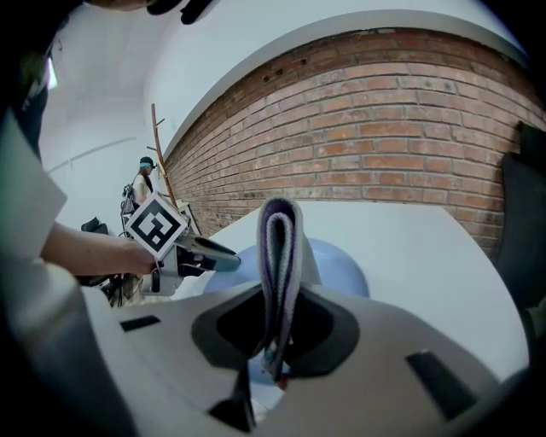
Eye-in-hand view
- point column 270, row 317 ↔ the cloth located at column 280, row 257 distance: 4.9 centimeters
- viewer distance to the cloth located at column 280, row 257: 9.1 centimeters
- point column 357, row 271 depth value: 17.0 centimeters
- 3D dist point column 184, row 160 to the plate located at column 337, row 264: 164.8 centimeters
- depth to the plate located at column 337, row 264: 20.0 centimeters
